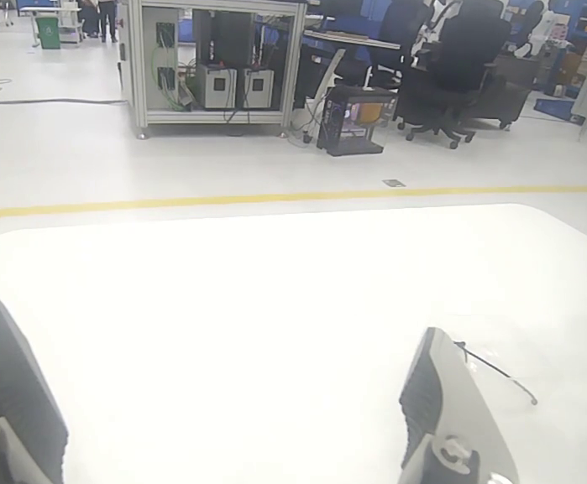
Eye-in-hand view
**What distance separates the point at (35, 222) from the camera?
1. 1.09 m 2. 1.85 m 3. 0.65 m**
2.

**Check whether the distance from the camera to the point at (157, 349) is below 0.16 m.
1. No 2. Yes**
1.

**what depth is the point at (411, 67) at
1. 4.26 m 2. 8.47 m**
1.

**how far between the point at (128, 136) and the point at (296, 184)
1. 0.73 m 2. 1.48 m**
2.

**Would you say the point at (296, 184) sits under 7 m away from the camera?
1. No 2. Yes**
2.

**Please tell me the depth of the point at (128, 136) as seen from the camera.
1. 1.57 m 2. 3.22 m**
2.

**What depth would a depth sensor at the camera report for the point at (117, 218)?
1. 2.02 m 2. 0.94 m**
1.

